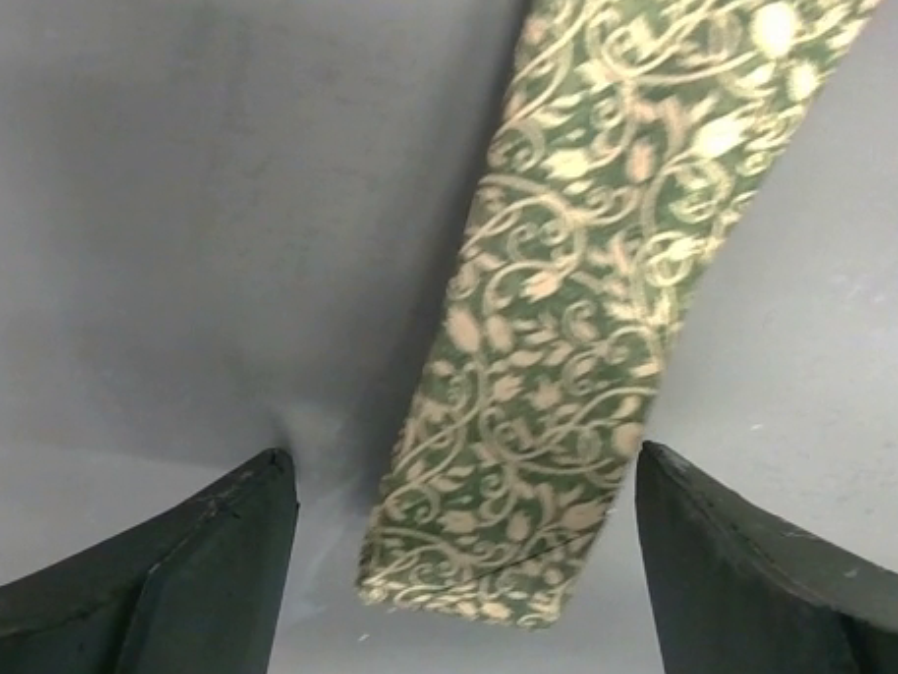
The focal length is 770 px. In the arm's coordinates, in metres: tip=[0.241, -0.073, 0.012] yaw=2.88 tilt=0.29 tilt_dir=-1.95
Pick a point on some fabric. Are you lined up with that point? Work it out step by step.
Fabric: at (690, 22)
Spot straight below the gripper: (462, 465)
Gap right in the picture ≈ 0.030 m
Gap up in the picture ≈ 0.081 m
Picture right, in the arm's axes = (cos(yaw), sin(yaw)) = (cos(2.88), sin(2.88)) = (-0.966, 0.259)
Picture up, in the arm's axes = (-sin(yaw), cos(yaw)) = (-0.259, -0.966)
Move = gap right × picture right + gap up × picture up = 0.030 × (-0.966, 0.259) + 0.081 × (-0.259, -0.966) = (-0.050, -0.070) m
Target = tip + move = (0.241, -0.073) + (-0.050, -0.070) = (0.191, -0.143) m
Length of the move = √((-0.050)² + (-0.070)²) = 0.086 m
Lined up (within 0.02 m)? 0.086 ≥ 0.02, so no
